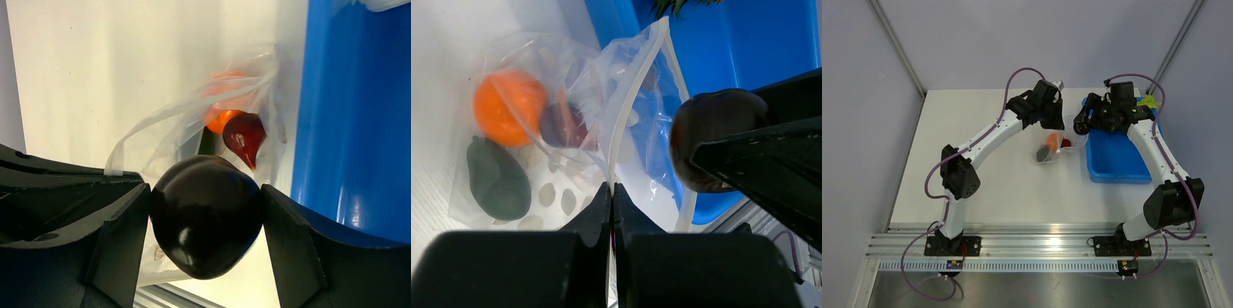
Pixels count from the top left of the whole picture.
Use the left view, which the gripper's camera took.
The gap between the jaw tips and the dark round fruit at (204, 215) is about 3 centimeters.
